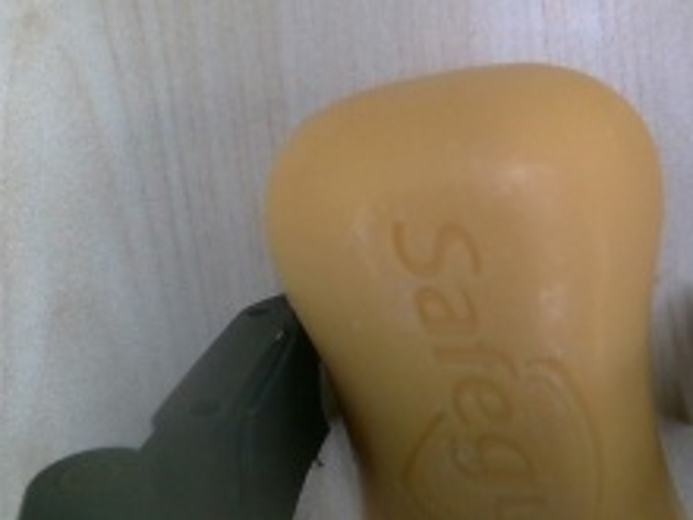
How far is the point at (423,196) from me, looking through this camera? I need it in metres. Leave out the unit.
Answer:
0.066
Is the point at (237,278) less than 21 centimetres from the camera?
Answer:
Yes.
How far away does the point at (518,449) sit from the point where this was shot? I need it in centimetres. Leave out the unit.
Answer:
6.5
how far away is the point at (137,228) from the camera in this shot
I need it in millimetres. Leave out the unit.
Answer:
115
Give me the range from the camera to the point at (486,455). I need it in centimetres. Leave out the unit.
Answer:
6.6
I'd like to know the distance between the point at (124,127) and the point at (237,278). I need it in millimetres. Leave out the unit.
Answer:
30
